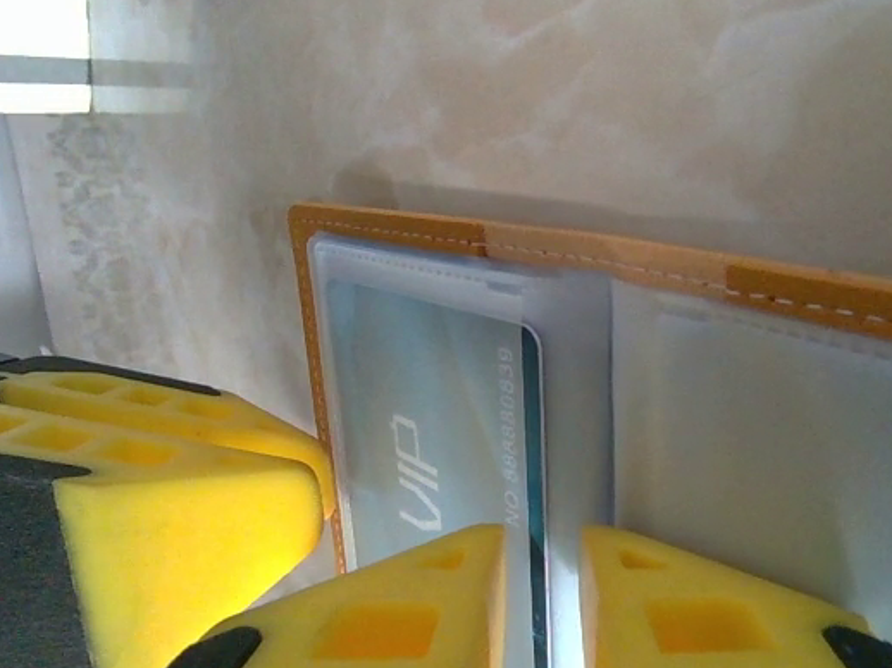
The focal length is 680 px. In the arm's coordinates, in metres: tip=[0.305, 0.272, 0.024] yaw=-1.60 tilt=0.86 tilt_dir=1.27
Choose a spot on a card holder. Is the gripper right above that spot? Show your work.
Card holder: at (872, 443)
Going straight down, the gripper lands at: (554, 556)
Gap right in the image ≈ 0.037 m
Gap up in the image ≈ 0.027 m
Image right, in the arm's axes = (cos(yaw), sin(yaw)) = (cos(-1.60), sin(-1.60)) = (-0.029, -1.000)
Image up, in the arm's axes = (-sin(yaw), cos(yaw)) = (1.000, -0.029)
Move = gap right × image right + gap up × image up = 0.037 × (-0.029, -1.000) + 0.027 × (1.000, -0.029) = (0.026, -0.038) m
New position = tip + move = (0.305, 0.272) + (0.026, -0.038) = (0.331, 0.234) m
Distance to move = √(0.026² + (-0.038)²) = 0.046 m
Lined up (within 0.02 m)? 0.046 ≥ 0.02, so no
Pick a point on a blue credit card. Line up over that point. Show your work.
Blue credit card: at (439, 453)
Going straight down, the gripper lands at: (554, 556)
Gap right in the image ≈ -0.024 m
Gap up in the image ≈ 0.007 m
Image right, in the arm's axes = (cos(yaw), sin(yaw)) = (cos(-1.60), sin(-1.60)) = (-0.029, -1.000)
Image up, in the arm's axes = (-sin(yaw), cos(yaw)) = (1.000, -0.029)
Move = gap right × image right + gap up × image up = -0.024 × (-0.029, -1.000) + 0.007 × (1.000, -0.029) = (0.008, 0.024) m
New position = tip + move = (0.305, 0.272) + (0.008, 0.024) = (0.313, 0.296) m
Distance to move = √(0.008² + 0.024²) = 0.025 m
Lined up to begin with (within 0.02 m)? 0.025 ≥ 0.02, so no
